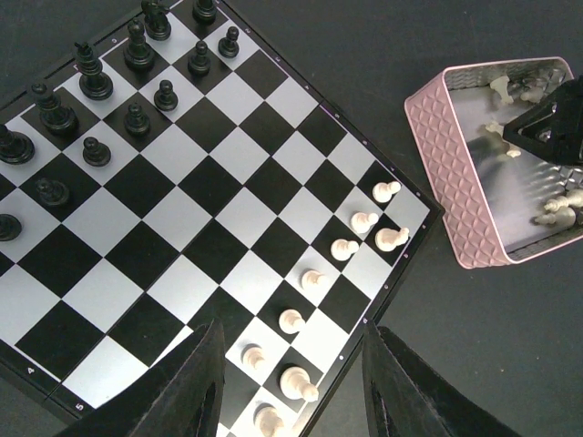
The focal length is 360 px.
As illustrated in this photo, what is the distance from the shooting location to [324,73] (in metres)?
0.313

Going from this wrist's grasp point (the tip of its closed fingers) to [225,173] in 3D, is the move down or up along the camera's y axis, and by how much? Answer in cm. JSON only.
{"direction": "up", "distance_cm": 6.6}

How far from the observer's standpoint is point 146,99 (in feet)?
0.790

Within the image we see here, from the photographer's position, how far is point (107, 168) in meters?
0.225

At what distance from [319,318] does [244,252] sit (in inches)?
2.75

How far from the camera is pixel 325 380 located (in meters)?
0.244

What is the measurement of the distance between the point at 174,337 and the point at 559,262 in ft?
1.239

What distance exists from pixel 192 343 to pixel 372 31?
0.351 meters

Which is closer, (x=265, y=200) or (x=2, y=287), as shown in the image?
(x=2, y=287)

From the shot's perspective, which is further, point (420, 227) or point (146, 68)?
point (420, 227)

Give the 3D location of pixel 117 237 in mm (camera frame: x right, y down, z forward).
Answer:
(-108, 10, 219)

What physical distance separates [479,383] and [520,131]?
23.6 cm

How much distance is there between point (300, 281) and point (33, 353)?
16.2 centimetres

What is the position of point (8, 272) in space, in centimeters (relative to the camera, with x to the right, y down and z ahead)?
(-15.9, 2.9, 19.8)

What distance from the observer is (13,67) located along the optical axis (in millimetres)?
232

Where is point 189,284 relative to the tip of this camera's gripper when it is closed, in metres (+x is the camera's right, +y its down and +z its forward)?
(-0.066, 0.008, 0.132)

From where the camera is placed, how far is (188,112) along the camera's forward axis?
24.9cm

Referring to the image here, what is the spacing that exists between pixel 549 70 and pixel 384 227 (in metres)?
0.264

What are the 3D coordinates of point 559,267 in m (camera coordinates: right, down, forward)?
(0.274, 0.048, 0.362)

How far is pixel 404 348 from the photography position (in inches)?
2.99

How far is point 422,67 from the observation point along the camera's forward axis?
354 millimetres

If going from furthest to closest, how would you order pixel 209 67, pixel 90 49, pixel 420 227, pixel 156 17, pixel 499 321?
pixel 499 321
pixel 420 227
pixel 209 67
pixel 156 17
pixel 90 49

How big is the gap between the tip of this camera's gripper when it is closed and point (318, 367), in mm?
164

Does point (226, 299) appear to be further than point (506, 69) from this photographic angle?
No

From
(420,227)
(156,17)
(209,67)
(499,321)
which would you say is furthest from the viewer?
(499,321)

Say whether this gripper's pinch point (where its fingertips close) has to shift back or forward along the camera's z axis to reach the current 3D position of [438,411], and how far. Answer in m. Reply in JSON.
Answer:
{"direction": "back", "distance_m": 0.042}

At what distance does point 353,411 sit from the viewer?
10.32 inches
